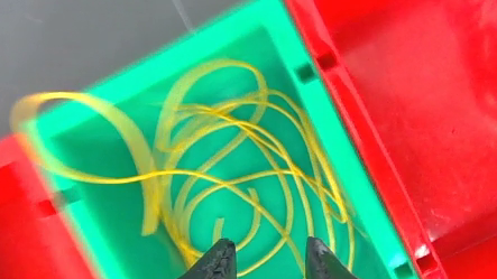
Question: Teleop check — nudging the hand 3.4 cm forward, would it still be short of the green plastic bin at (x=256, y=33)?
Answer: Yes.

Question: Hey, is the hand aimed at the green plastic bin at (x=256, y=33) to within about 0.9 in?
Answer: No.

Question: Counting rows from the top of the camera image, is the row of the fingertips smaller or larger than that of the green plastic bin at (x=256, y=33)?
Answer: Larger.

